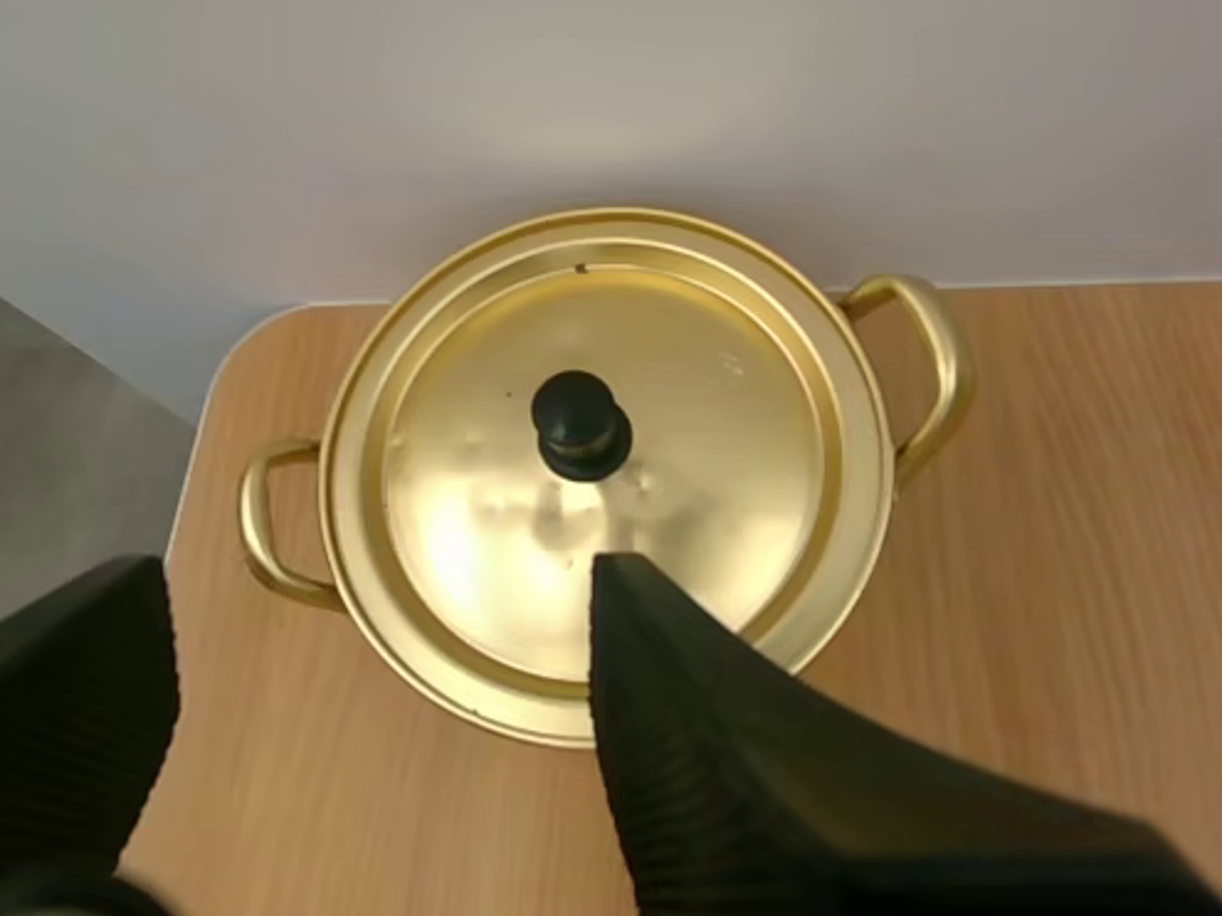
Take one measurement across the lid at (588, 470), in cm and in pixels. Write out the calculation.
True span ≈ 16.6 cm
Edge pixels: (336, 560), (869, 372)
Span in pixels = √((869 - 336)² + (560 - 372)²) = 565 px
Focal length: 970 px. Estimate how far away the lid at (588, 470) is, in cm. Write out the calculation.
Depth = focal length × true span / span in pixels = 970 × 16.6 / 565 = 28.5 cm
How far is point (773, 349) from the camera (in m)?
0.289
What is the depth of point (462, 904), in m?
0.309
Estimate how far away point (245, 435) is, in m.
0.412
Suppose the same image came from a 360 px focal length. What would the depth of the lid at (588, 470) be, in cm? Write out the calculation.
Depth = focal length × true span / span in pixels = 360 × 16.6 / 565 = 10.6 cm
